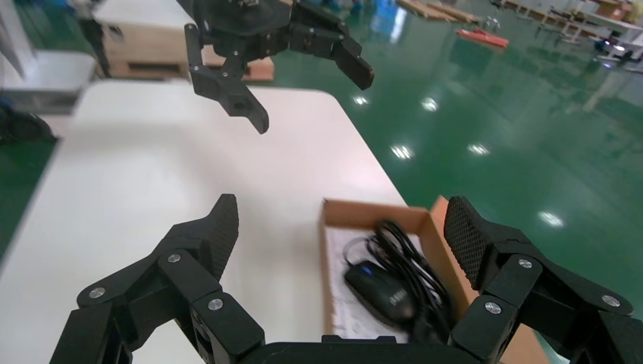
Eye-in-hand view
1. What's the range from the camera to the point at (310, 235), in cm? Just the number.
50.5
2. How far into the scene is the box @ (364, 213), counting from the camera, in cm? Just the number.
52.5
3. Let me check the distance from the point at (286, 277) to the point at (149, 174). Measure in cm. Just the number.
30.5
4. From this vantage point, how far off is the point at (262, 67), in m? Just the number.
2.634
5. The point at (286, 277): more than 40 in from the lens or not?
No.
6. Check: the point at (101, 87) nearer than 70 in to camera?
Yes.
